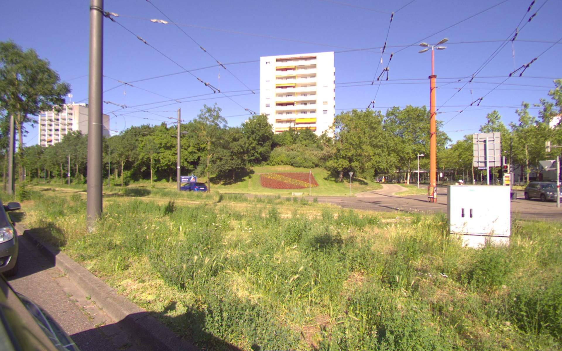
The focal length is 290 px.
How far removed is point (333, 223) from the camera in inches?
349

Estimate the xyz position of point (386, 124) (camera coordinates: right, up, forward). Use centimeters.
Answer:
(2709, 1197, 7217)

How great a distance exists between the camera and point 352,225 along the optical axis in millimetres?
8900

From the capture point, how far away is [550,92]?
3654cm

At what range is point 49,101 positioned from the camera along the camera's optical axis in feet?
49.4

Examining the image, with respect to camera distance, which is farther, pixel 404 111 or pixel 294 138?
pixel 404 111

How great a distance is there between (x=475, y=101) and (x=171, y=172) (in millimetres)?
60036

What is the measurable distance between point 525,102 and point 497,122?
10.2m

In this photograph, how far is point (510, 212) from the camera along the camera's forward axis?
626cm

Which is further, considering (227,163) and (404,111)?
(404,111)

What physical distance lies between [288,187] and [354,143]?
38.7ft

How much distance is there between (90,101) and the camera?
274 inches

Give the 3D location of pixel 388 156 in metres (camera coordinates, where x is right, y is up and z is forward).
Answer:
(27.65, 4.46, 72.19)

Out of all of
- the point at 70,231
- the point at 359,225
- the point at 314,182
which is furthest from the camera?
the point at 314,182

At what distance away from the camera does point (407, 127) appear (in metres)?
69.1

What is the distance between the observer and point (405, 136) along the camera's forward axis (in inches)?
2769

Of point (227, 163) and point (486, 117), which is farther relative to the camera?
point (486, 117)

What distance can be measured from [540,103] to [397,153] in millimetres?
34630

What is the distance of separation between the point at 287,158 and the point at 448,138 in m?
42.0

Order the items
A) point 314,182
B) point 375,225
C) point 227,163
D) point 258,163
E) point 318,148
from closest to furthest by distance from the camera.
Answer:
point 375,225 < point 227,163 < point 314,182 < point 258,163 < point 318,148

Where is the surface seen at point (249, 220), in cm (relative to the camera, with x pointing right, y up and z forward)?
(-81, -136, 881)

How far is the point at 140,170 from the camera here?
60156 mm

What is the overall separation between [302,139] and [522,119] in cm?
3704
